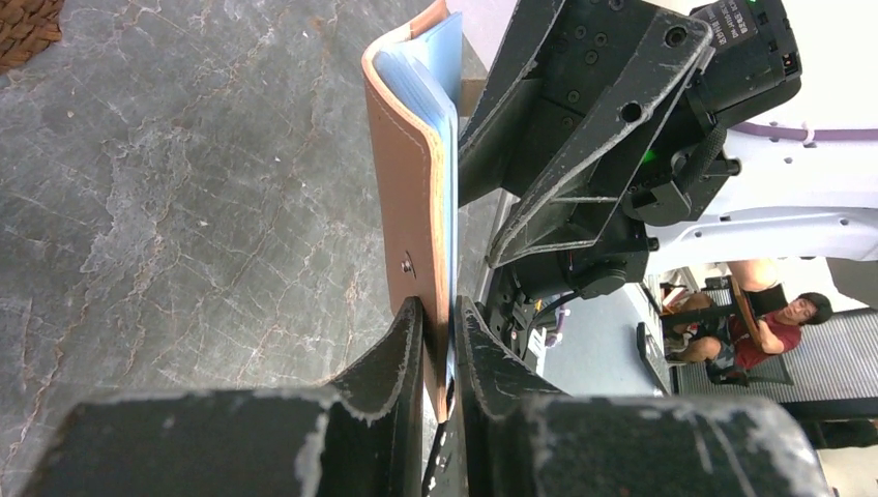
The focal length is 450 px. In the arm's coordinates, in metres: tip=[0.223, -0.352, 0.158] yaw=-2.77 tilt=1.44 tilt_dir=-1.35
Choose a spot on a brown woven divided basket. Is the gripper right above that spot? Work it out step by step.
Brown woven divided basket: pixel (28, 44)
Where the gripper would land: (229, 374)
Gap right in the picture ≈ -0.126 m
Gap up in the picture ≈ 0.117 m
Picture right, in the arm's axes = (cos(yaw), sin(yaw)) = (cos(-2.77), sin(-2.77)) = (-0.932, -0.363)
Picture up, in the arm's axes = (-sin(yaw), cos(yaw)) = (0.363, -0.932)
Move = gap right × picture right + gap up × picture up = -0.126 × (-0.932, -0.363) + 0.117 × (0.363, -0.932) = (0.160, -0.063) m
Goal = tip + move = (0.223, -0.352) + (0.160, -0.063) = (0.383, -0.415) m
Distance to move = √(0.160² + (-0.063)²) = 0.172 m
Lined up (within 0.02 m)? 0.172 ≥ 0.02, so no
